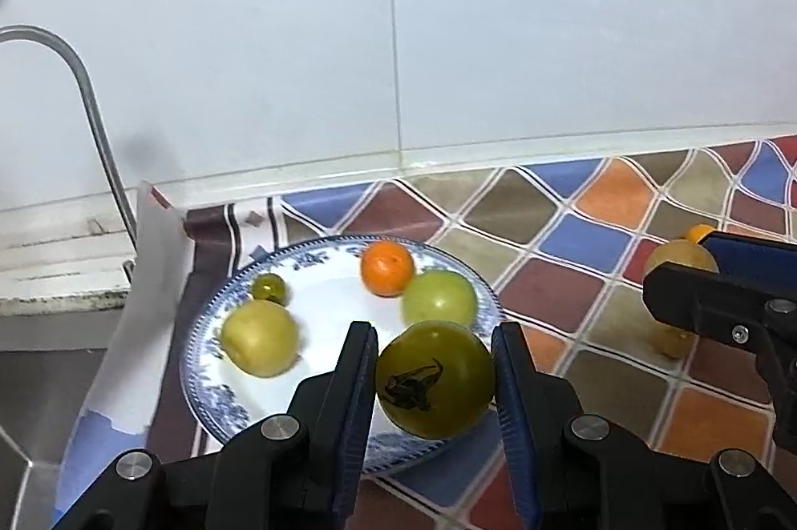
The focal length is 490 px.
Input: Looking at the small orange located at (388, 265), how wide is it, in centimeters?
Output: about 4 centimetres
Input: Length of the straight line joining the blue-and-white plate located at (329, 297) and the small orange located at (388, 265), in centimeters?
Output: about 5 centimetres
